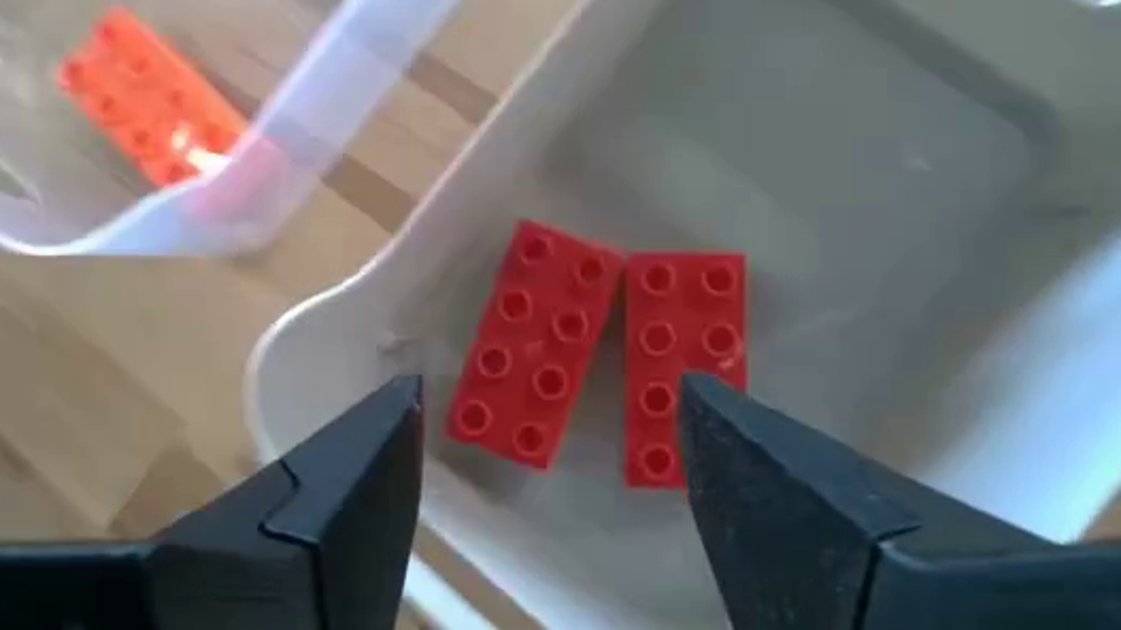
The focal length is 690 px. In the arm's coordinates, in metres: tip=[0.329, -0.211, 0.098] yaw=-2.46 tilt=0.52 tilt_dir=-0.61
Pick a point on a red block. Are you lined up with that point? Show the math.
Red block: at (551, 299)
Where the gripper would land: (578, 390)
Gap right in the image ≈ -0.007 m
Gap up in the image ≈ 0.025 m
Image right, in the arm's axes = (cos(yaw), sin(yaw)) = (cos(-2.46), sin(-2.46)) = (-0.777, -0.630)
Image up, in the arm's axes = (-sin(yaw), cos(yaw)) = (0.630, -0.777)
Move = gap right × image right + gap up × image up = -0.007 × (-0.777, -0.630) + 0.025 × (0.630, -0.777) = (0.021, -0.015) m
Goal = tip + move = (0.329, -0.211) + (0.021, -0.015) = (0.350, -0.226) m
Length of the move = √(0.021² + (-0.015)²) = 0.026 m
Lined up (within 0.02 m)? 0.026 ≥ 0.02, so no
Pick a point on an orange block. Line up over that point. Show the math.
Orange block: at (135, 86)
Where the gripper would land: (578, 390)
Gap right in the image ≈ -0.133 m
Gap up in the image ≈ 0.093 m
Image right, in the arm's axes = (cos(yaw), sin(yaw)) = (cos(-2.46), sin(-2.46)) = (-0.777, -0.630)
Image up, in the arm's axes = (-sin(yaw), cos(yaw)) = (0.630, -0.777)
Move = gap right × image right + gap up × image up = -0.133 × (-0.777, -0.630) + 0.093 × (0.630, -0.777) = (0.162, 0.012) m
Goal = tip + move = (0.329, -0.211) + (0.162, 0.012) = (0.491, -0.199) m
Length of the move = √(0.162² + 0.012²) = 0.162 m
Lined up to begin with (within 0.02 m)? 0.162 ≥ 0.02, so no
